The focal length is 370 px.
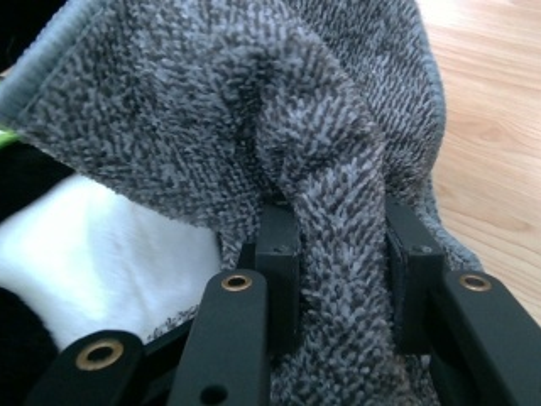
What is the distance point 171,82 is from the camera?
7.8 centimetres

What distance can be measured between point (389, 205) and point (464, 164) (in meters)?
0.169

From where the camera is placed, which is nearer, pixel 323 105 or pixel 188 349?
pixel 188 349

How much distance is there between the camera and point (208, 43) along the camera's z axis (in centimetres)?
7.6

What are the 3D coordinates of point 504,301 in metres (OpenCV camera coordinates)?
(0.041, 0.018, 0.061)

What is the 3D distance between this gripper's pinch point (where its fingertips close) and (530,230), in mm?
149

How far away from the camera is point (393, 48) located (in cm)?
10.5

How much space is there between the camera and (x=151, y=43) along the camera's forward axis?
77 millimetres

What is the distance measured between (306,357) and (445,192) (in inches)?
7.10

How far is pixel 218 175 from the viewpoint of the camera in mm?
91

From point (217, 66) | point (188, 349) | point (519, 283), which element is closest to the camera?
point (188, 349)

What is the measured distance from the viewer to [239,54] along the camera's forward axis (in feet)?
0.247

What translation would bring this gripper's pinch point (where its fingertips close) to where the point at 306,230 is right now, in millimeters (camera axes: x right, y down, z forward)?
(-11, 0, -30)

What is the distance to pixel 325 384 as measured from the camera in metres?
0.073

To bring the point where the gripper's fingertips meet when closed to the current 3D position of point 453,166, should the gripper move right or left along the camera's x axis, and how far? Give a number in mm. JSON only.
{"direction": "right", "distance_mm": 100}

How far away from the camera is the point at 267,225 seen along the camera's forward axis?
3.28 inches

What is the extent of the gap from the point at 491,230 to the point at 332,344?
16.8 cm

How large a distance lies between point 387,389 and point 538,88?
10.73 inches

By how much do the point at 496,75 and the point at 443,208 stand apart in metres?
0.133

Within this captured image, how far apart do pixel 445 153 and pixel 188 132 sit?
204 mm

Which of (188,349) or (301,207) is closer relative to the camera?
(188,349)

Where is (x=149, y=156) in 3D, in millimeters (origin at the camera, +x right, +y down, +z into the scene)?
(-27, -11, 86)

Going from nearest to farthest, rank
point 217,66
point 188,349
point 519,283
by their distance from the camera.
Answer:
point 188,349 → point 217,66 → point 519,283

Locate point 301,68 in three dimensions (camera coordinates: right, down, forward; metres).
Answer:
(0.007, -0.028, 0.076)

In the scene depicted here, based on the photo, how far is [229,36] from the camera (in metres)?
0.075

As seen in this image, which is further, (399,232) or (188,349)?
(399,232)

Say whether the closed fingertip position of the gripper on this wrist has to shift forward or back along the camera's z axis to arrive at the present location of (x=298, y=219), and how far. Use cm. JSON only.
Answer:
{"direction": "back", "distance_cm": 2.7}
